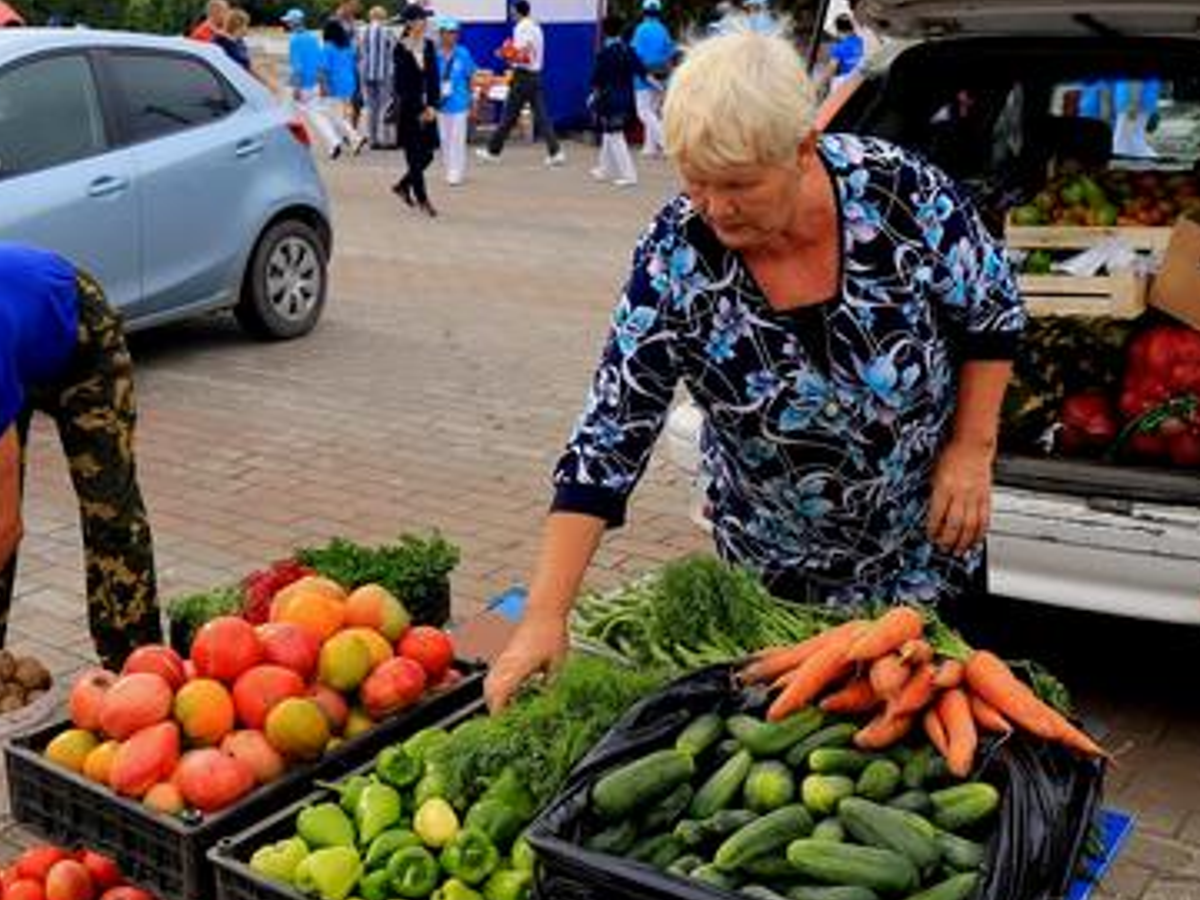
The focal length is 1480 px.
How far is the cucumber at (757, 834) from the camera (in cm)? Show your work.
Edges: (712, 860), (811, 815)
True size ~ 14.3 cm
Size in pixels = sqrt((811 - 712)**2 + (860 - 815)**2) = 109 px
Distance = focal length * true size / size in pixels = 1480 * 14.3 / 109 = 194.2 cm
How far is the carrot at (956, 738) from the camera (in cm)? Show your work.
Edges: (948, 688), (967, 776)
True size ~ 12.8 cm
Size in pixels = sqrt((967 - 948)**2 + (776 - 688)**2) = 90 px
Distance = focal length * true size / size in pixels = 1480 * 12.8 / 90 = 210.5 cm
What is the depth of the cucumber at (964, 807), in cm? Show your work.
Edges: (931, 815), (1000, 798)
True size ~ 9.7 cm
Size in pixels = sqrt((1000 - 931)**2 + (815 - 798)**2) = 71 px
Distance = focal length * true size / size in pixels = 1480 * 9.7 / 71 = 202.2 cm
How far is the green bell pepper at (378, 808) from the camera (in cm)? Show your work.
Edges: (372, 782), (372, 840)
True size ~ 9.4 cm
Size in pixels = 840 - 782 = 58 px
Distance = focal length * true size / size in pixels = 1480 * 9.4 / 58 = 239.9 cm
